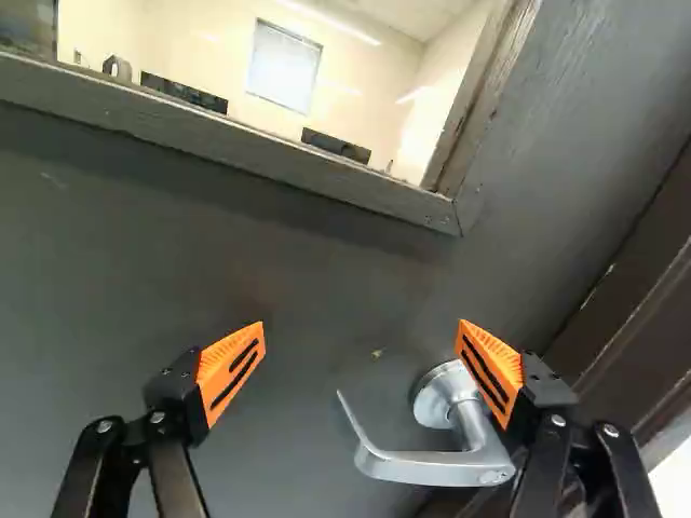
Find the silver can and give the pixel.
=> I can't see the silver can here.
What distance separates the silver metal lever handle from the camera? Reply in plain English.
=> The range from the camera to the silver metal lever handle is 0.169 meters.
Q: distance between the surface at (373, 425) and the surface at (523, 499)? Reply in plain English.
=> A string stretched from the surface at (373, 425) to the surface at (523, 499) would measure 0.189 meters.
